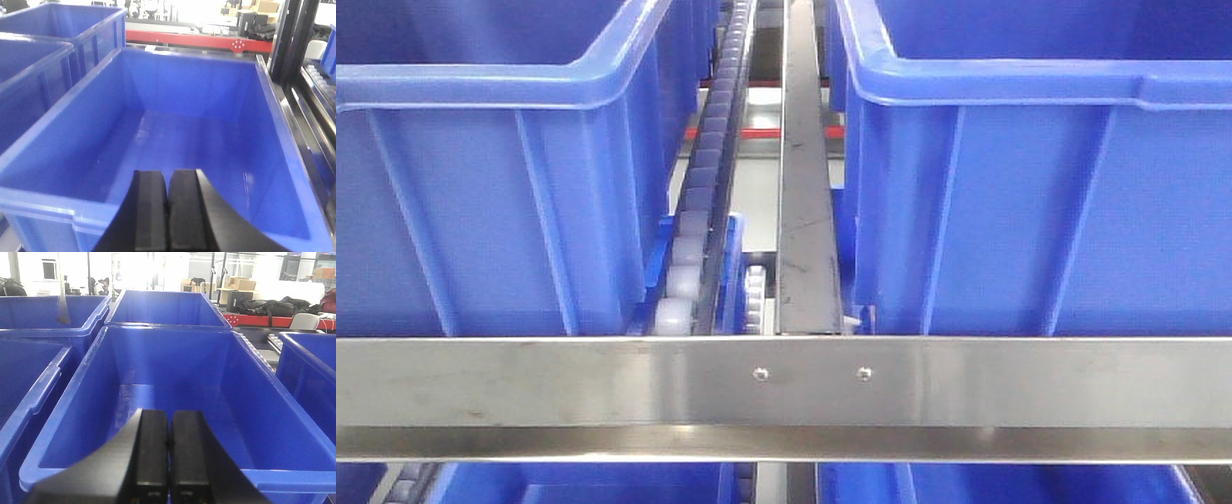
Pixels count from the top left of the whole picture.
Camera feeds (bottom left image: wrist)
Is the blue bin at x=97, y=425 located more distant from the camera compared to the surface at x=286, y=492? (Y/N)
Y
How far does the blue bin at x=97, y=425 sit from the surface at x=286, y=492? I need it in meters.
about 0.348 m
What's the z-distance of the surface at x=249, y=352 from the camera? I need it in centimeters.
about 56.0 cm
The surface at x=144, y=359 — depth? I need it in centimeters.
about 68.1 cm
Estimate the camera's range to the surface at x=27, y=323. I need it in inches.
about 33.5 in
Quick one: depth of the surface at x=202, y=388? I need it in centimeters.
about 71.7 cm
